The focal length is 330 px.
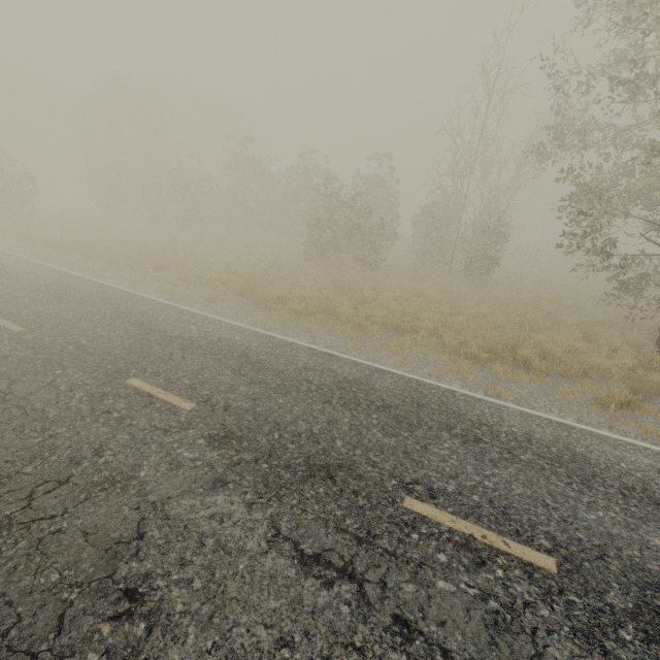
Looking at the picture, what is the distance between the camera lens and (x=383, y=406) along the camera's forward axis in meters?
6.02

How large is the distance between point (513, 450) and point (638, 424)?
3.83 metres

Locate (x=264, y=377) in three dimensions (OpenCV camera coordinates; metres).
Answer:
(-1.28, 0.94, 6.47)

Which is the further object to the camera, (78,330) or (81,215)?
(81,215)

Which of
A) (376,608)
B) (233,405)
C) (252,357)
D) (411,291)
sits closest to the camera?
(376,608)

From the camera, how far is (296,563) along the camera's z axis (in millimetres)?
3250

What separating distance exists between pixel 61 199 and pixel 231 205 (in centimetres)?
2741

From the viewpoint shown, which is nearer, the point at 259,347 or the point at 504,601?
the point at 504,601

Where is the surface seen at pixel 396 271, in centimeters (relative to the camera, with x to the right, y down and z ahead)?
(391, -343, 1942)

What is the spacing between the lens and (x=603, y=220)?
26.7ft

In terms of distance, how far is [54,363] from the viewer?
609cm

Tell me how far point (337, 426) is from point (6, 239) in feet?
69.3

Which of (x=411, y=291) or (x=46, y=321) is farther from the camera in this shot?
(x=411, y=291)

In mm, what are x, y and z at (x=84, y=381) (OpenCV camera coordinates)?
(-4233, 879, 5680)

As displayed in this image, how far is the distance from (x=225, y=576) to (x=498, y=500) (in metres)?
3.36

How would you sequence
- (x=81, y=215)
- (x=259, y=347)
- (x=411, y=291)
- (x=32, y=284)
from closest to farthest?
(x=259, y=347)
(x=32, y=284)
(x=411, y=291)
(x=81, y=215)

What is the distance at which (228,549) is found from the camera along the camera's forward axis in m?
3.31

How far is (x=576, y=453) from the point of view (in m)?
5.43

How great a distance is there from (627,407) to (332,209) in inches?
634

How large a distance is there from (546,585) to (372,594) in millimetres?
1788

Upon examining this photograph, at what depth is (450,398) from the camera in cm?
666

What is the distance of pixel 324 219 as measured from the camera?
18531 mm
